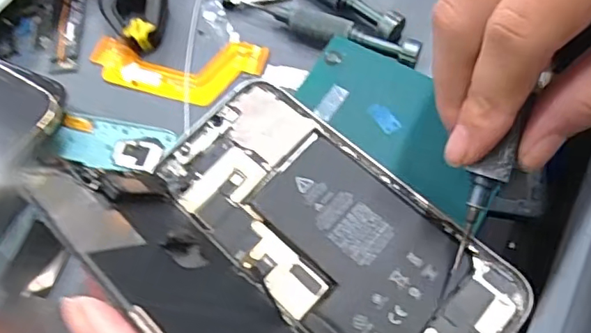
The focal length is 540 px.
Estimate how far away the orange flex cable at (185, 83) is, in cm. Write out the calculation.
Edge pixels: (89, 58), (266, 65)
Real size ≈ 9.9 cm
Size in the image = √((266 - 89)² + (65 - 58)²) = 177 px
Distance = focal length × real size / size in the image = 540 × 9.9 / 177 = 30.2 cm
